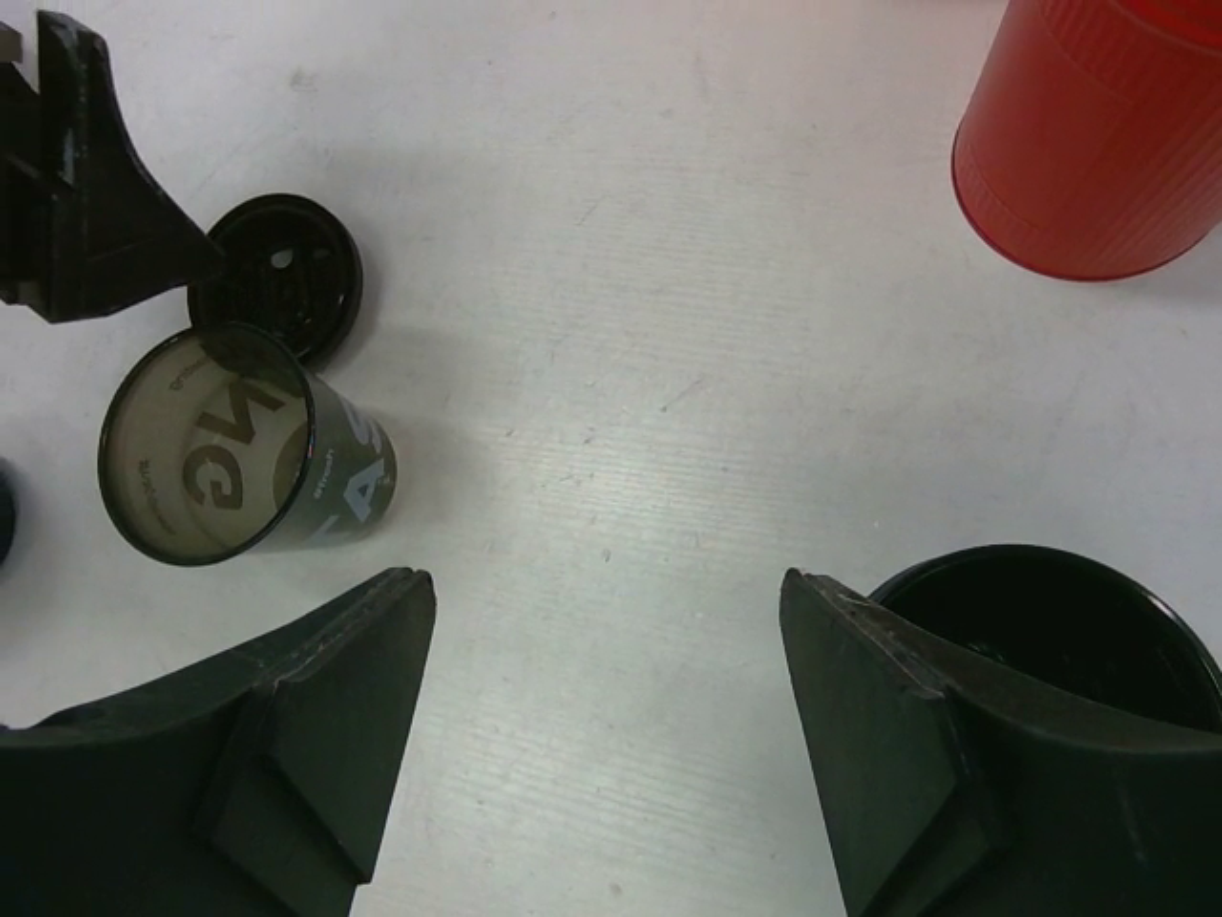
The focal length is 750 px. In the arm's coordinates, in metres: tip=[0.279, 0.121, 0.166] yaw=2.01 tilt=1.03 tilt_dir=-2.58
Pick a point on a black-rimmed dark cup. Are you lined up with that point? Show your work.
Black-rimmed dark cup: pixel (1051, 621)
Going straight down, the gripper lands at: (682, 559)
Error right in the image: about 0.105 m
Error up in the image: about -0.017 m
Image right, in the arm's axes = (cos(yaw), sin(yaw)) = (cos(2.01), sin(2.01)) = (-0.425, 0.905)
Image up, in the arm's axes = (-sin(yaw), cos(yaw)) = (-0.905, -0.425)
Move = error right * image right + error up * image up = 0.105 * (-0.425, 0.905) + (-0.017) * (-0.905, -0.425) = (-0.029, 0.102) m
Goal = tip + move = (0.279, 0.121) + (-0.029, 0.102) = (0.250, 0.223) m
Distance to move = sqrt((-0.029)^2 + 0.102^2) = 0.106 m
Lined up (within 0.02 m)? 0.106 >= 0.02, so no
